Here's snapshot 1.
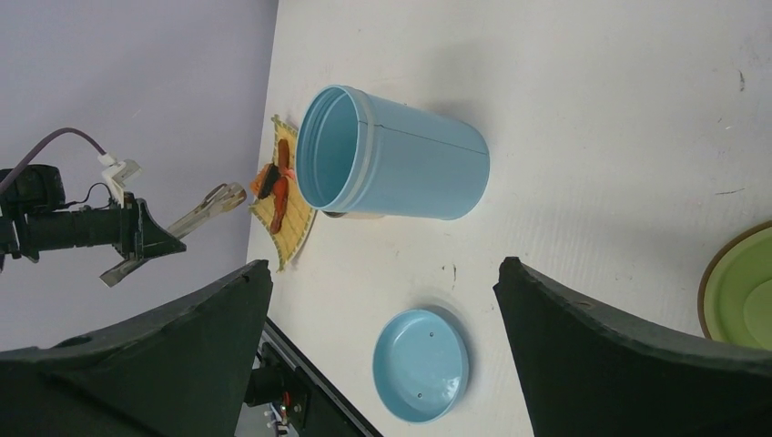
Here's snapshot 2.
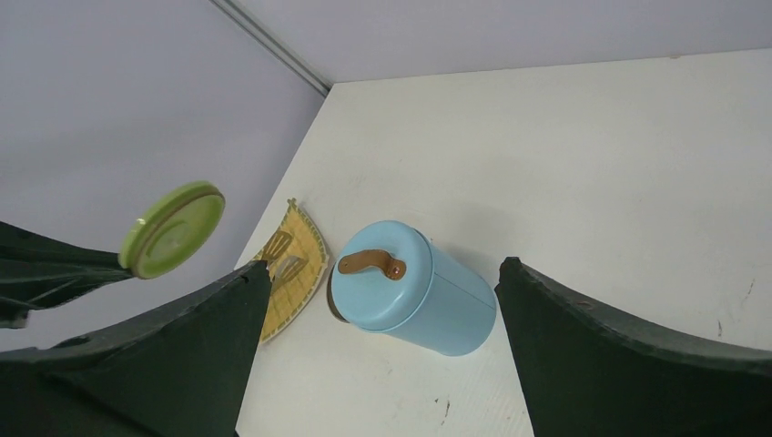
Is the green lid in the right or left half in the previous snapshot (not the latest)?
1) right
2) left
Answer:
1)
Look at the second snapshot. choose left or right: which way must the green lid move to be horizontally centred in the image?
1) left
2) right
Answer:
2)
